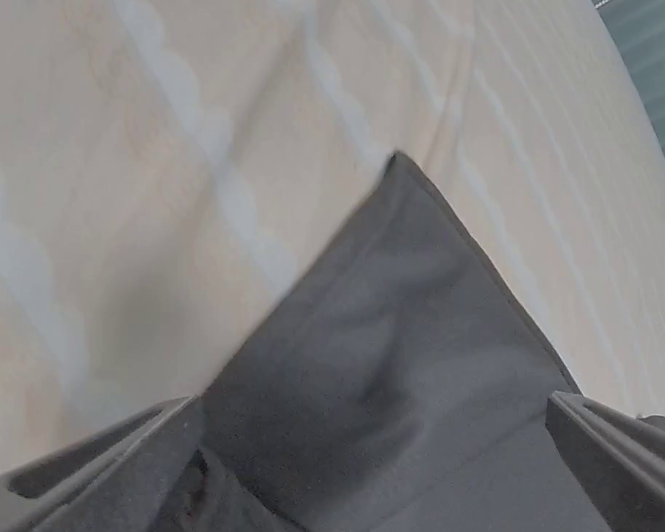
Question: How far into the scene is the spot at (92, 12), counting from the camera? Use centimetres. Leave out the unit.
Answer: 11.2

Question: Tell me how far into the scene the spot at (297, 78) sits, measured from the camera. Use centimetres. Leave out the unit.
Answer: 15.9

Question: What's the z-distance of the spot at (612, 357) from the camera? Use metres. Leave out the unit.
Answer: 0.311

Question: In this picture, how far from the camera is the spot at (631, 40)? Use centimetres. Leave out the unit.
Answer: 94.1

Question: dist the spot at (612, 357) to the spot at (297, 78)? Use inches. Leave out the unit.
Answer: 14.8

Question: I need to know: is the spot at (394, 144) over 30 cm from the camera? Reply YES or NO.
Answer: NO

